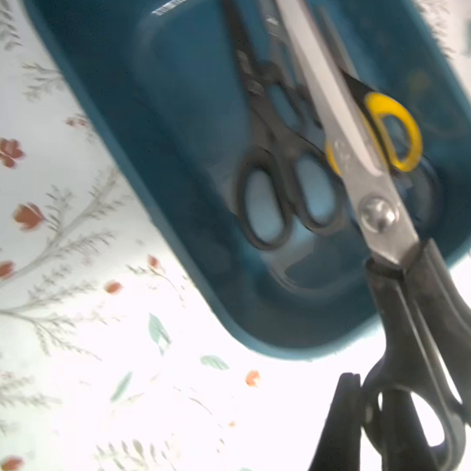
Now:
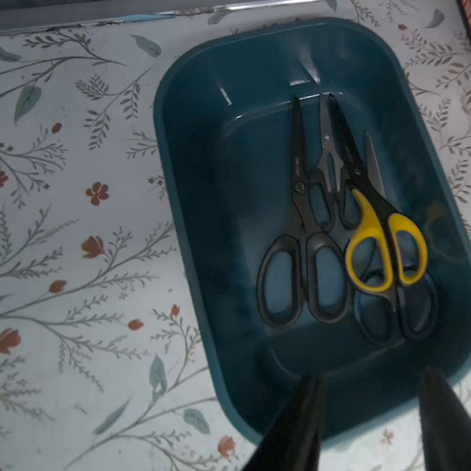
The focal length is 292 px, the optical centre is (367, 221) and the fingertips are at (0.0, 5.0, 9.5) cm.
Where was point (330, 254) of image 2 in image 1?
[311, 160]
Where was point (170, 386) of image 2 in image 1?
[174, 337]
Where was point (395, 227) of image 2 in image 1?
[376, 108]
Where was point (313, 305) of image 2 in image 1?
[305, 218]
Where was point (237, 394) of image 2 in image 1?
[251, 325]
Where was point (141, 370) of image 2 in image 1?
[137, 330]
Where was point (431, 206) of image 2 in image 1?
[413, 77]
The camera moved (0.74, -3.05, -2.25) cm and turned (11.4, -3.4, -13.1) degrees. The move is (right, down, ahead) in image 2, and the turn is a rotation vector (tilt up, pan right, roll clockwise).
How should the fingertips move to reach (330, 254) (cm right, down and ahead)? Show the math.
In image 1: (311, 160)
Lens distortion: small, but non-square pixels can throw off triangulation
Depth: about 23.4 cm
Right of the camera = (x - centre x) * depth / focal length = (330 - 367) * 23.4 / 292 = -3.0 cm
Down from the camera = (y - centre y) * depth / focal length = (254 - 221) * 23.4 / 292 = 2.6 cm
From the fingertips = (right, down, depth) - fingertips = (-3.0, 2.6, 23.4) - (0.0, 5.0, 9.5) = (-3.0, -2.4, 13.9) cm
Is that point where the fingertips would close? no
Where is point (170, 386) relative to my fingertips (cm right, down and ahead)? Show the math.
In image 1: (174, 337)
Lens distortion: small, but non-square pixels can throw off triangulation
Depth: about 20.6 cm
Right of the camera: about -13.9 cm
Down from the camera: about 10.9 cm
From the fingertips = (right, down, depth) - fingertips = (-13.9, 10.9, 20.6) - (0.0, 5.0, 9.5) = (-13.9, 5.9, 11.1) cm
Is that point where the fingertips would close? no
